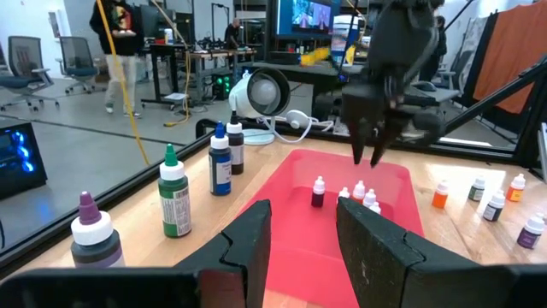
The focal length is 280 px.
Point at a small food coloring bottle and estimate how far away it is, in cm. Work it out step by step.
Position in the image: (515, 191)
Endpoints: (512, 201), (520, 173)
Span in the image = sqrt((520 - 512)**2 + (201 - 173)**2) = 29 px
Real span ~ 5.1 cm
Distance = focal length * real span / span in the image = 280 * 5.1 / 29 = 49.2 cm
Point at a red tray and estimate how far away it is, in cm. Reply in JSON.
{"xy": [308, 276], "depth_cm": 26.2}
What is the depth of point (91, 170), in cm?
221.9
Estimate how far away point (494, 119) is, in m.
3.674
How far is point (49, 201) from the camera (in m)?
1.797
